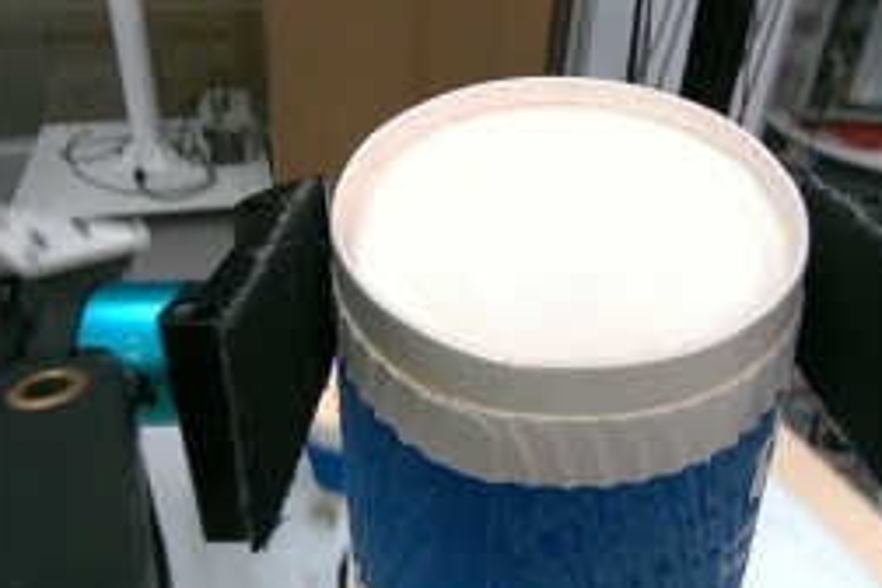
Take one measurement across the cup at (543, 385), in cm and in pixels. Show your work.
Physical size ≈ 5.2 cm
Edges: (344, 385), (778, 385)
Size in pixels = 778 − 344 = 434 px
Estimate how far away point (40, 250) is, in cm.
34.9
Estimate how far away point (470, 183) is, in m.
0.101
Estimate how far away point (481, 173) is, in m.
0.102
